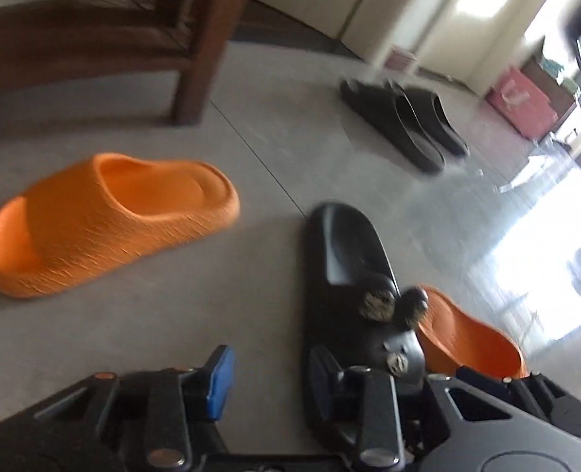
* **pixel (86,174) distance from viewpoint:** 23.3 centimetres
* **pixel (111,8) depth:** 39.2 centimetres
* **pixel (392,77)/pixel (305,451) closer to camera:** Pixel (305,451)
* **camera distance difference pixel (372,208) vs pixel (302,243):** 9.8 centimetres
